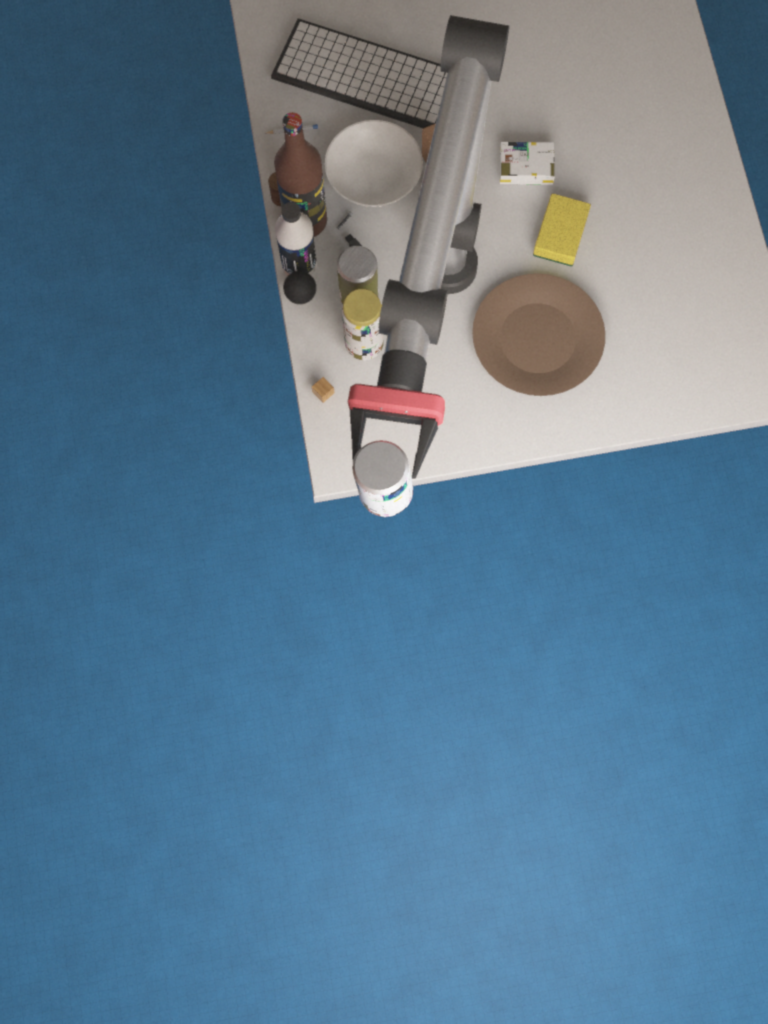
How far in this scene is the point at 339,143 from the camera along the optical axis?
2264mm

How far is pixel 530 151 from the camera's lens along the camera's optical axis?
225.2 centimetres

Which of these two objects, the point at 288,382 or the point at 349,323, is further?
the point at 288,382

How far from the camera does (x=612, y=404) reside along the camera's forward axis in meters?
2.15

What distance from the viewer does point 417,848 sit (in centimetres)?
273.7

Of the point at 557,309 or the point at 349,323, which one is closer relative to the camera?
the point at 349,323

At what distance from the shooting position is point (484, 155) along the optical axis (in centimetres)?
228.4

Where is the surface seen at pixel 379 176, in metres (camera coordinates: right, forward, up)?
(-0.008, 2.269, 0.590)

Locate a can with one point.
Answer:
[382,477]

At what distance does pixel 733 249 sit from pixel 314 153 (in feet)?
2.44

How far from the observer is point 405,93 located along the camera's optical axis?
2.30m

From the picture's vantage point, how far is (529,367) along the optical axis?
2165 mm

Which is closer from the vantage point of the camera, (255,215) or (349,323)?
(349,323)

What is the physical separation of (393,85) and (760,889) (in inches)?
70.15

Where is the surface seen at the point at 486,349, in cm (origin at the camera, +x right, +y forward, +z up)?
(17.2, 216.4, 27.3)

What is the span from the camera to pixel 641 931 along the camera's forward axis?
268.5cm

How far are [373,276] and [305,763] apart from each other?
1.17 m

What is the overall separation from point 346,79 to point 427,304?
757 millimetres
